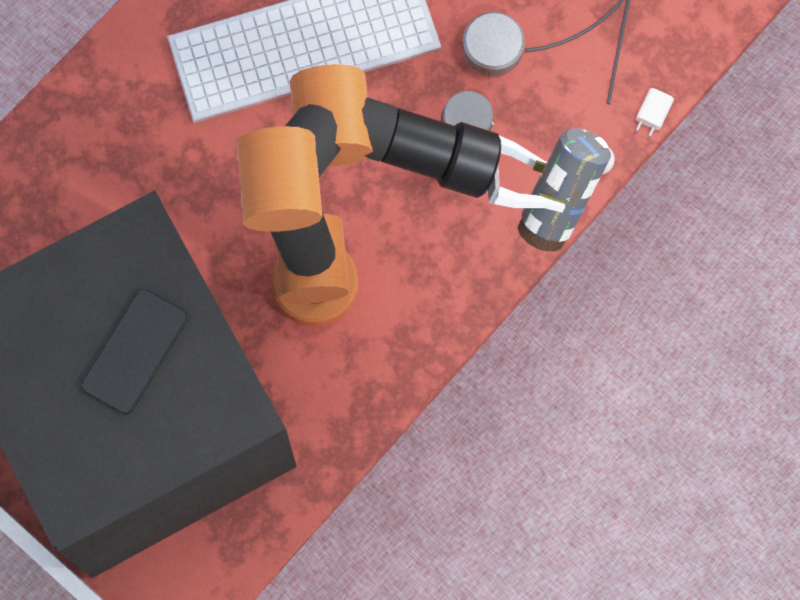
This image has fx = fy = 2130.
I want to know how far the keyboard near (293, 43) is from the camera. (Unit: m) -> 2.95
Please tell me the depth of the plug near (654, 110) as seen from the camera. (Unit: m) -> 2.92
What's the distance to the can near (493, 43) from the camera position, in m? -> 2.93
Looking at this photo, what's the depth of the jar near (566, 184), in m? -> 2.51
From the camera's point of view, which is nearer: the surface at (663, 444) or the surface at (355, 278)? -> surface at (355, 278)
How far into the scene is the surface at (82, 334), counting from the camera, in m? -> 2.58
